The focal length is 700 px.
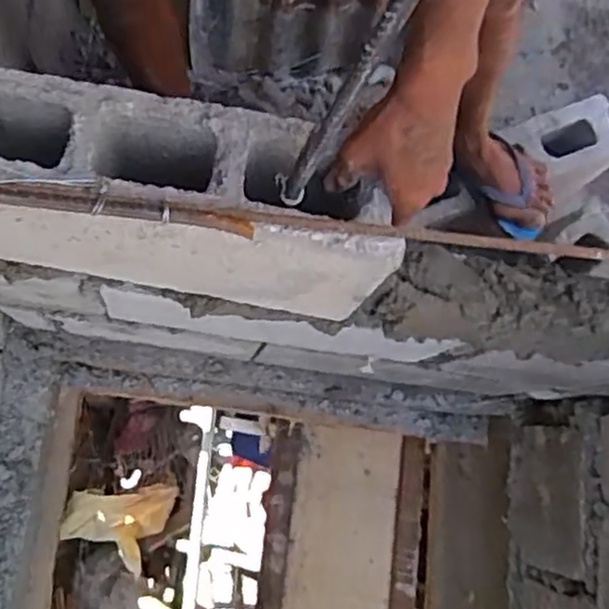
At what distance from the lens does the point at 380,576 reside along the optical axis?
148.3 cm

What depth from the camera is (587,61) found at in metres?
1.412

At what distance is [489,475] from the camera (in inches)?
51.76

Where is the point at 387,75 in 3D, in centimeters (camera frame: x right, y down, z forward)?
(13.0, -40.7, 127.7)

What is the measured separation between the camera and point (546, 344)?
781mm

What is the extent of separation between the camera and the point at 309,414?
127.7cm

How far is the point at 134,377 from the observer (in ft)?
3.944

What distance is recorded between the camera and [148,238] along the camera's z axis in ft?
1.816

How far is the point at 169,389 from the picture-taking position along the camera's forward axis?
122.6 centimetres

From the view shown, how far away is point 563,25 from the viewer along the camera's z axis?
1.408m

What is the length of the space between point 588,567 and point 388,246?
0.659m

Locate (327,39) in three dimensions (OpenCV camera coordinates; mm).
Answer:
(24, -448, 1196)

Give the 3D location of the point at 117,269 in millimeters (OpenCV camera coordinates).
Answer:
(-187, -35, 659)
